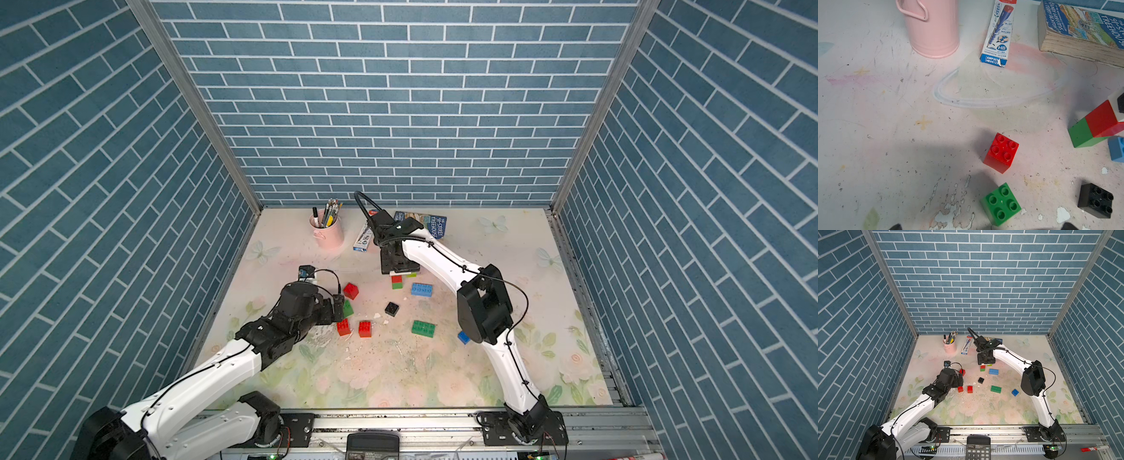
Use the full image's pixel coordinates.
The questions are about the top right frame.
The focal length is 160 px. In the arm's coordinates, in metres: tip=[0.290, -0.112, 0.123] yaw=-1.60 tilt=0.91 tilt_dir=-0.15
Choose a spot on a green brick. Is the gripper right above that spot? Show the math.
Green brick: pixel (1001, 203)
Spot straight below the gripper: (967, 219)
Error right in the image ≈ 0.033 m
Error up in the image ≈ 0.015 m
Image right, in the arm's axes = (cos(yaw), sin(yaw)) = (cos(-1.60), sin(-1.60)) = (-0.029, -1.000)
Image up, in the arm's axes = (-sin(yaw), cos(yaw)) = (1.000, -0.029)
Move = error right × image right + error up × image up = 0.033 × (-0.029, -1.000) + 0.015 × (1.000, -0.029) = (0.014, -0.033) m
Target = tip + move = (0.290, -0.112) + (0.014, -0.033) = (0.304, -0.145) m
Distance to move = √(0.014² + (-0.033)²) = 0.036 m
Lined up (within 0.02 m)? 0.036 ≥ 0.02, so no
